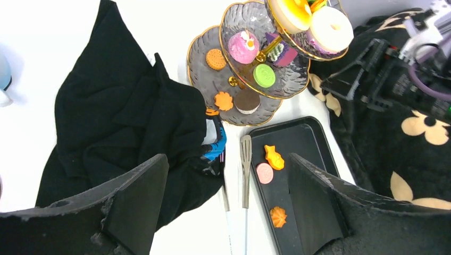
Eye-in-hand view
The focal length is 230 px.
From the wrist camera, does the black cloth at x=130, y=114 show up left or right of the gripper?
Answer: left
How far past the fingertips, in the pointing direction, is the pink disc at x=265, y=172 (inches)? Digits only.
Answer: 6.4
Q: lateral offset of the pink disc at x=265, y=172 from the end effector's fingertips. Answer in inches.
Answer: 3.2 to the right
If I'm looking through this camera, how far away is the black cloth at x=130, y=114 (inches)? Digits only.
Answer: 14.5
